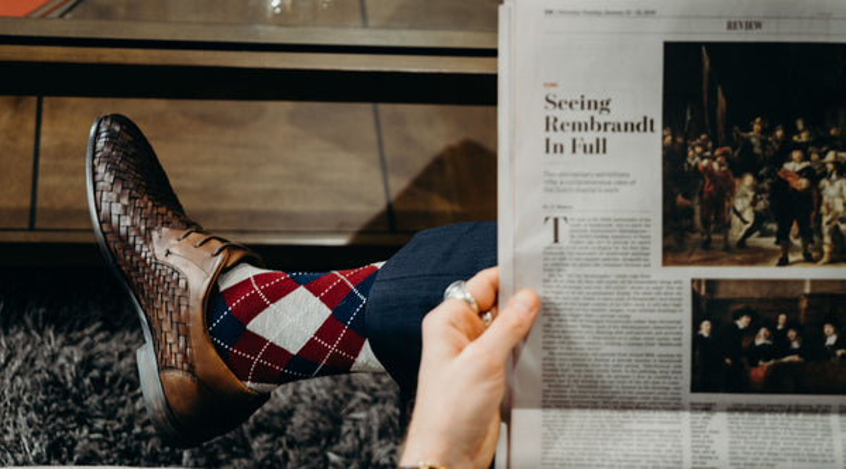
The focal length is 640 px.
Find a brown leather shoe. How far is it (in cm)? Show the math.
Position in the image: (165, 285)
Opposite edges: (112, 116), (213, 437)
Apparent span = sqrt((213 - 112)^2 + (437 - 116)^2) = 337 px
Physical span ≈ 29.9 cm
Depth = focal length * physical span / apparent span = 640 * 29.9 / 337 = 56.8 cm
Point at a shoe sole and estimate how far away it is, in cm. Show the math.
Position in the image: (147, 351)
Opposite edges: (96, 120), (172, 444)
Apparent span = sqrt((172 - 96)^2 + (444 - 120)^2) = 333 px
Physical span ≈ 29.5 cm
Depth = focal length * physical span / apparent span = 640 * 29.5 / 333 = 56.7 cm
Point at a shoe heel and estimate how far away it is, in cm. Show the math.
Position in the image: (157, 397)
Opposite edges: (140, 348), (175, 445)
Apparent span = sqrt((175 - 140)^2 + (445 - 348)^2) = 103 px
Physical span ≈ 9.1 cm
Depth = focal length * physical span / apparent span = 640 * 9.1 / 103 = 56.5 cm
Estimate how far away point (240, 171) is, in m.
0.712
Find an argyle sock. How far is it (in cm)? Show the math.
Position in the image: (291, 324)
Opposite edges: (207, 326), (363, 323)
Apparent span = sqrt((363 - 207)^2 + (326 - 323)^2) = 156 px
Physical span ≈ 13.2 cm
Depth = focal length * physical span / apparent span = 640 * 13.2 / 156 = 54.2 cm
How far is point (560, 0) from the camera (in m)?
0.404
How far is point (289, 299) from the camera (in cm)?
55.1
